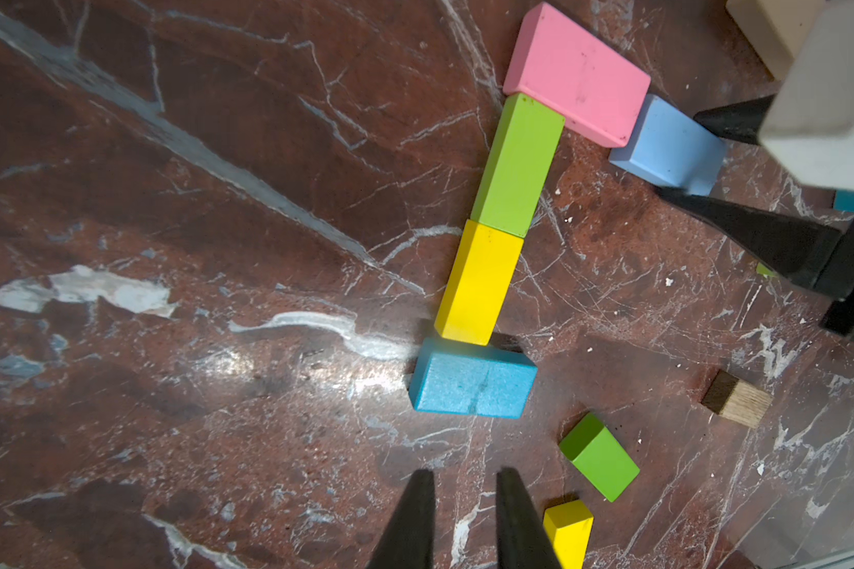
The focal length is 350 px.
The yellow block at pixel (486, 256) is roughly 1.1 inches across.
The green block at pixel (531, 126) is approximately 1.0 inches in width.
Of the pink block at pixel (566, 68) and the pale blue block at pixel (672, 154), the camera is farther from the pale blue block.
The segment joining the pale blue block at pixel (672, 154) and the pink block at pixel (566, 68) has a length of 2.8 inches.
